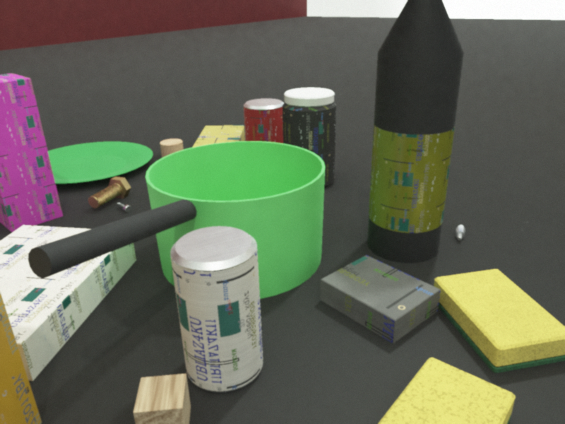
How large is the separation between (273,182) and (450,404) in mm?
378

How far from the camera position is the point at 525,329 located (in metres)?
0.417

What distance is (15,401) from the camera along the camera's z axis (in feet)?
1.128

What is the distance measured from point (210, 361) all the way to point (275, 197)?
16.7 cm

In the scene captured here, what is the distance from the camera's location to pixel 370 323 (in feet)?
1.511

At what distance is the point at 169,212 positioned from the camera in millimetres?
436

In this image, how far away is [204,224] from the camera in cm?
47.6

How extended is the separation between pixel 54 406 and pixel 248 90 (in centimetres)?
130.1

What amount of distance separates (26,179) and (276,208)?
0.393 meters

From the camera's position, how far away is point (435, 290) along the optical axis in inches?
18.71

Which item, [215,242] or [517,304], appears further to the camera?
[517,304]

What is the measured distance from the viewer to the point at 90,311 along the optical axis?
498 mm

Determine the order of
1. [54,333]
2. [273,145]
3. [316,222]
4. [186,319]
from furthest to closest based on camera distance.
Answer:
[273,145] > [316,222] > [54,333] > [186,319]

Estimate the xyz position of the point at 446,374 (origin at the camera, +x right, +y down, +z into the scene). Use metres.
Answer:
(0.126, 0.124, 0.374)

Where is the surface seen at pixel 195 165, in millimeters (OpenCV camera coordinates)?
(-112, -61, 630)

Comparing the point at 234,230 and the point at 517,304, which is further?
the point at 517,304

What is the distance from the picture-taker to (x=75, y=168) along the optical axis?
89.8 centimetres
